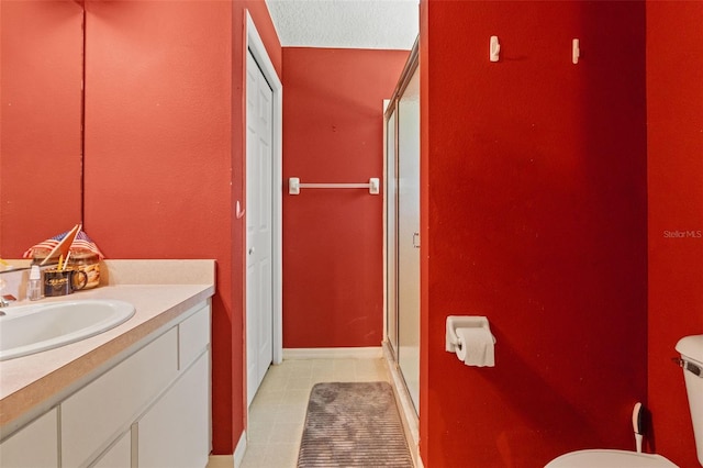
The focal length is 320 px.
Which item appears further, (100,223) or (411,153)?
(411,153)

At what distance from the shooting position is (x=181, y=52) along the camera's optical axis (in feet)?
4.41

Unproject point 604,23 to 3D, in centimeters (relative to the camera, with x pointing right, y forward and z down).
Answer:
(93, 118, -77)

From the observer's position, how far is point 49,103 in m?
1.29

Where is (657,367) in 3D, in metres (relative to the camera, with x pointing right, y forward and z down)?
(1.11, 1.17, 0.48)

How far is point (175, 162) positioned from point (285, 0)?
1.36 metres

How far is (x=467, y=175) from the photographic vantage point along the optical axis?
117cm

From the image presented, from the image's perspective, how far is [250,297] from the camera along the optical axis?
6.09 feet

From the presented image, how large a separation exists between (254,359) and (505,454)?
1386mm

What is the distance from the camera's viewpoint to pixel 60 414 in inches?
25.3

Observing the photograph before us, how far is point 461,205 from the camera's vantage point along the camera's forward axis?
1.17 metres

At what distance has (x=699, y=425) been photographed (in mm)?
934

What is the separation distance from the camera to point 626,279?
1194 millimetres

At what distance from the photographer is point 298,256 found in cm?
250

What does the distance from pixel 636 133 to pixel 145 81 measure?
1925 millimetres

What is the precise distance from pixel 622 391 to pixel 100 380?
168 cm

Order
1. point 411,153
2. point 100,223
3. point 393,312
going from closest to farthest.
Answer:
point 100,223
point 411,153
point 393,312

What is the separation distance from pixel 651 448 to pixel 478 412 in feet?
2.17

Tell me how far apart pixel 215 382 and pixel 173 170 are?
91 cm

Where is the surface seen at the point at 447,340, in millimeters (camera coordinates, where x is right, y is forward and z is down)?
(344, 1153, 379)

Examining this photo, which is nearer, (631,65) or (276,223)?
(631,65)

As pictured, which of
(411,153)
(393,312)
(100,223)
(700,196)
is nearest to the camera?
(700,196)

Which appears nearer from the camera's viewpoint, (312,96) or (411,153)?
(411,153)
